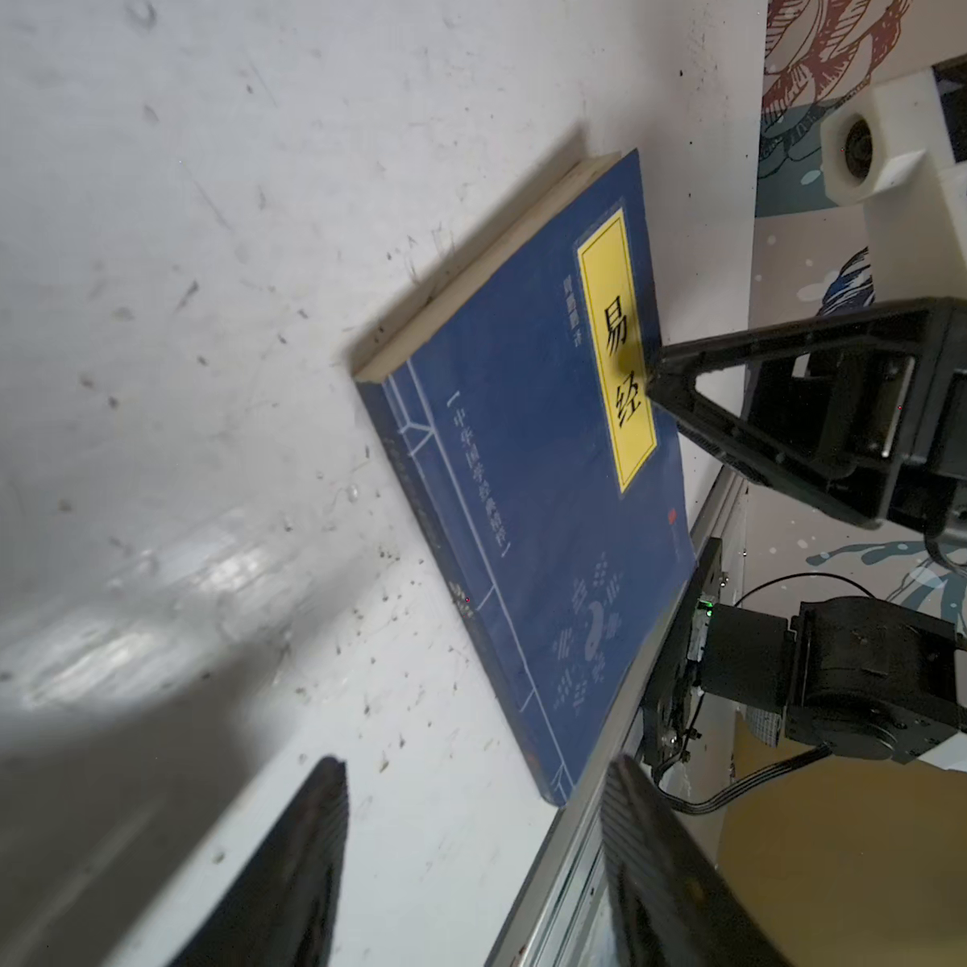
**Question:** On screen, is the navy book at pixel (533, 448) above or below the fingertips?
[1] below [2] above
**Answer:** [2]

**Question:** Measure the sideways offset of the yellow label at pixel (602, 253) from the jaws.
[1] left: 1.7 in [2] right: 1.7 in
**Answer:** [2]

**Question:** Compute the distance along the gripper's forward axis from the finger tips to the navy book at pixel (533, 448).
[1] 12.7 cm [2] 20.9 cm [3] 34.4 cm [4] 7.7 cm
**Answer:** [4]

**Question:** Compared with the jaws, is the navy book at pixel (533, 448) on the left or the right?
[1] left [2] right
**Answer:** [2]

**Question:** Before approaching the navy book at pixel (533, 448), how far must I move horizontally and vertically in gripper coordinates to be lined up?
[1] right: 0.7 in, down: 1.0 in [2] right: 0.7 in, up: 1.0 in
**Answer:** [2]

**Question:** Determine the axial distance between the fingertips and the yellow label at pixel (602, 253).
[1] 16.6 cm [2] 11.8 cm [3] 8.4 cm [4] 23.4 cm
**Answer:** [2]

